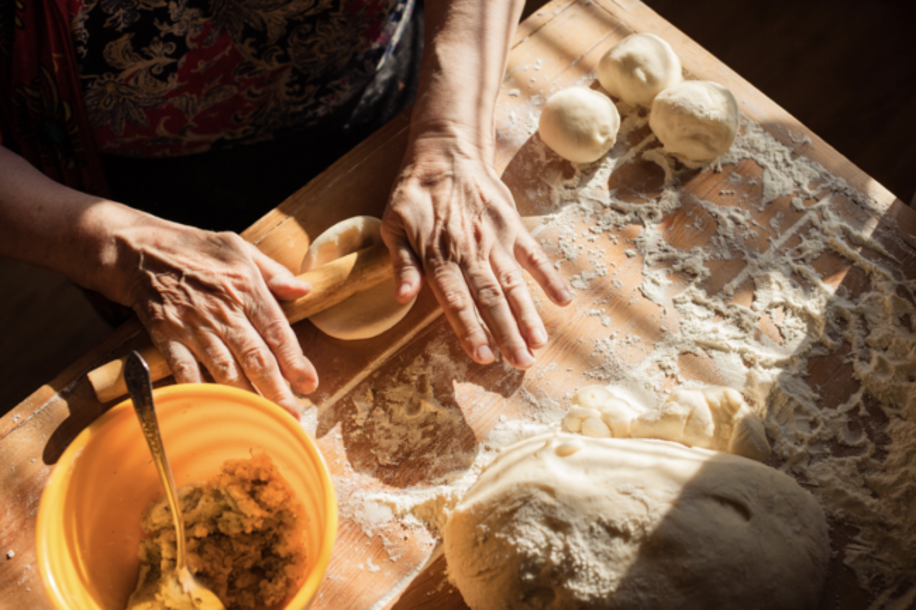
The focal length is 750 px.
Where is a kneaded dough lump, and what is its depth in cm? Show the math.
Location: (674, 420)
Endpoints: (570, 410), (764, 428)
Size in the image = √((764 − 570)² + (428 − 410)²) = 195 px
True size ≈ 13.6 cm
Depth = focal length × true size ÷ size in the image = 750 × 13.6 ÷ 195 = 52.3 cm
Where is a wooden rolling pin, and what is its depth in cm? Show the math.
Location: (299, 309)
Endpoints: (92, 385), (536, 216)
Size in the image = √((536 − 92)² + (385 − 216)²) = 475 px
True size ≈ 35.4 cm
Depth = focal length × true size ÷ size in the image = 750 × 35.4 ÷ 475 = 55.9 cm
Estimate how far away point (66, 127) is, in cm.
59.4
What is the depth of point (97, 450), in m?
0.452
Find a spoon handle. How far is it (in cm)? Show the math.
Location: (155, 440)
Endpoints: (133, 352), (183, 567)
Size in the image = √((183 − 133)² + (567 − 352)²) = 221 px
True size ≈ 12.4 cm
Depth = focal length × true size ÷ size in the image = 750 × 12.4 ÷ 221 = 42.1 cm
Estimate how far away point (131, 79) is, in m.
0.595
